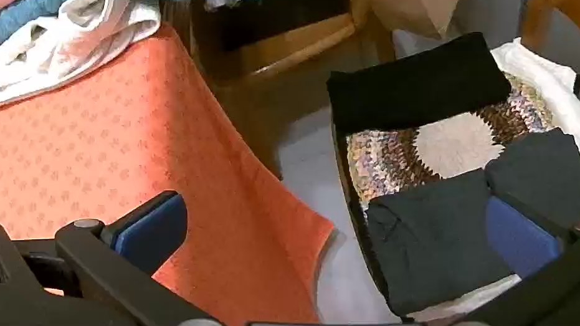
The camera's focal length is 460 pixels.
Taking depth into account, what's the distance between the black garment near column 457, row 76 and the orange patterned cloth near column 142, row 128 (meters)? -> That's roughly 0.572 m.
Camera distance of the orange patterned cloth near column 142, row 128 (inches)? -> Looks like 17.6 in.
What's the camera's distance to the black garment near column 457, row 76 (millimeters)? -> Its depth is about 825 mm.
